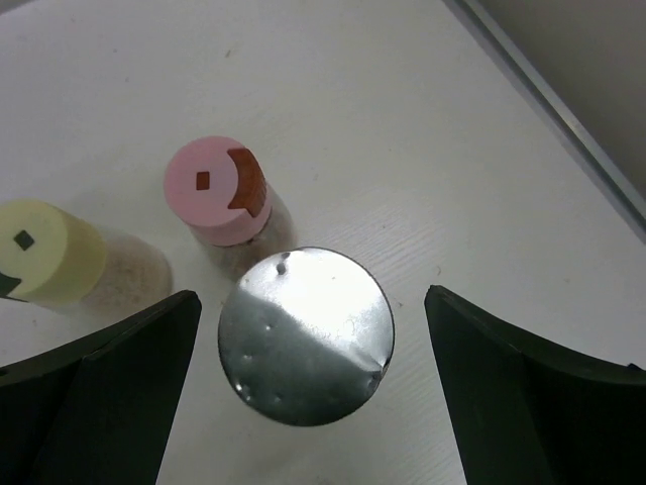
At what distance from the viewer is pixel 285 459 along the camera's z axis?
25.2 cm

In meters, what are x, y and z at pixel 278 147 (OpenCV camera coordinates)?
(-0.036, -0.077, 0.309)

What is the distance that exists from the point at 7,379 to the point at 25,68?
37.0cm

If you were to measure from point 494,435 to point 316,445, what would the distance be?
7.48 inches

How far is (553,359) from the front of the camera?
0.078 m

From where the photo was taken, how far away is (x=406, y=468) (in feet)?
0.821

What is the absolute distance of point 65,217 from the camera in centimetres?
18.4

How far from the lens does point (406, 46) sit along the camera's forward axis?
0.333m

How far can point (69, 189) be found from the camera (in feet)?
0.990

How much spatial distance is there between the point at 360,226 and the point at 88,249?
0.174 m

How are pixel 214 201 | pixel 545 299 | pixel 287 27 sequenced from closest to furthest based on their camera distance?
pixel 214 201
pixel 545 299
pixel 287 27

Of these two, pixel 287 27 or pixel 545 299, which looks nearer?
pixel 545 299

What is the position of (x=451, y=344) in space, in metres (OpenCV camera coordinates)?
(0.038, 0.029, 0.119)

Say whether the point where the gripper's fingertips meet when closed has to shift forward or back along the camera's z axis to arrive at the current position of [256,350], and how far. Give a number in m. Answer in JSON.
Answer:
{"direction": "back", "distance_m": 0.026}

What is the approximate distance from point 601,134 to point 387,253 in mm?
208

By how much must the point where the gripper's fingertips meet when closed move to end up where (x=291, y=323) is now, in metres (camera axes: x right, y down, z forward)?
(-0.006, 0.005, -0.024)

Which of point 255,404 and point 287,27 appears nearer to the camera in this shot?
point 255,404

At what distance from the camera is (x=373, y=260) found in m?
0.285

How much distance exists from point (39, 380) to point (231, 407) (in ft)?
0.684

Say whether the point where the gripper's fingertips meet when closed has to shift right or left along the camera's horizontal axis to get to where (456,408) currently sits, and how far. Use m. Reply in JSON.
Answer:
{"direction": "right", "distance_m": 0.044}

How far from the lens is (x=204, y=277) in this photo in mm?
283

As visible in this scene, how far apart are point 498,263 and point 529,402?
227 millimetres

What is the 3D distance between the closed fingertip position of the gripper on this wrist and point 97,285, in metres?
0.127

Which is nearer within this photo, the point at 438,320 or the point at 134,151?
the point at 438,320

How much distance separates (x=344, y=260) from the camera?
13.3cm

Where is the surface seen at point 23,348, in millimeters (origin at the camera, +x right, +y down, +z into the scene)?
(-208, 70, 271)

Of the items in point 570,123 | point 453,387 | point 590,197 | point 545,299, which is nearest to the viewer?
point 453,387
